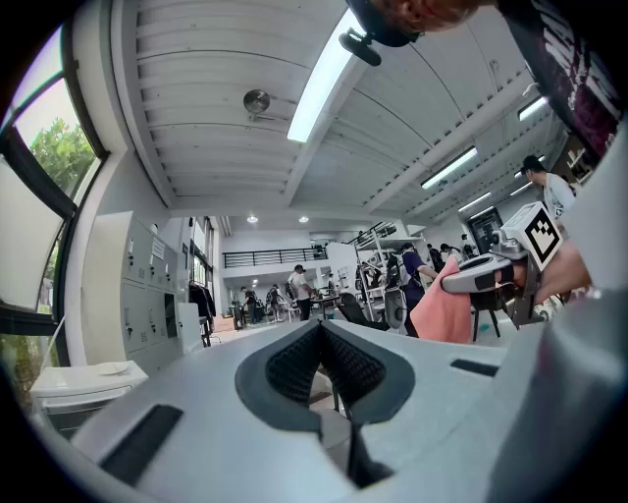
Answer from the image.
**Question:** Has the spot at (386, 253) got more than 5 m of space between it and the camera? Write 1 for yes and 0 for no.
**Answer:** 0

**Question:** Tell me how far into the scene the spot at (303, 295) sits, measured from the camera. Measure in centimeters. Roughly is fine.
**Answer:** Estimated at 312 cm.

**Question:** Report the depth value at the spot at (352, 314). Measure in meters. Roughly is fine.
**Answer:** Roughly 1.98 m from the viewpoint.

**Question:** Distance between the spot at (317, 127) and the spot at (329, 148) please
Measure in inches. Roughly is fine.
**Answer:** Close to 21 in.

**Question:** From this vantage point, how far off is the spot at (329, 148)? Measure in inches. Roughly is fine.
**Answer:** Around 68 in.

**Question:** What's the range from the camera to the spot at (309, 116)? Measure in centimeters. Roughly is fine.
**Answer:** Somewhere near 98 cm.

